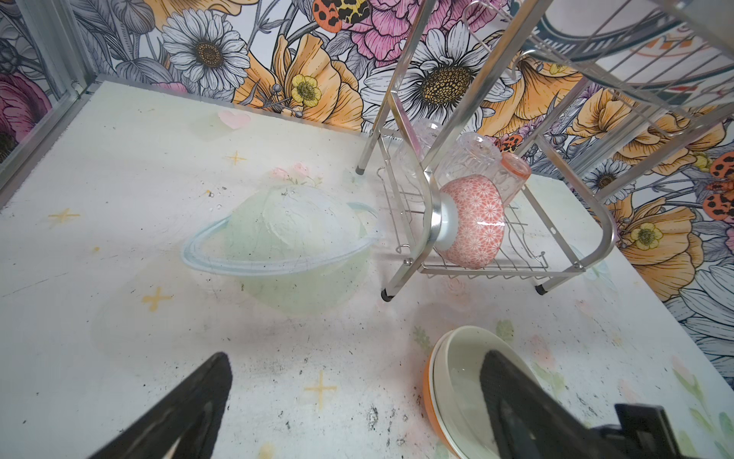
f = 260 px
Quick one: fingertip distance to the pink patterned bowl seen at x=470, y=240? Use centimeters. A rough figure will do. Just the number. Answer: 24
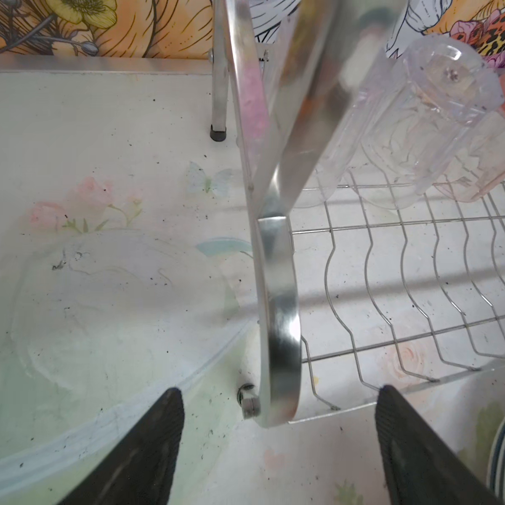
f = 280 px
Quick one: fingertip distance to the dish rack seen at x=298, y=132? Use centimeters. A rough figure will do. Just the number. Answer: 8
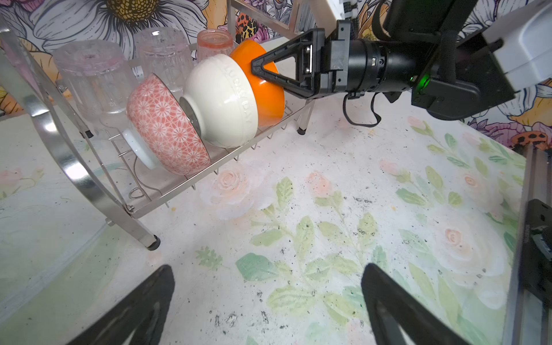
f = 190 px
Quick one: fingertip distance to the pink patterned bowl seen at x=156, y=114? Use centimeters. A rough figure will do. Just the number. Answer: 17
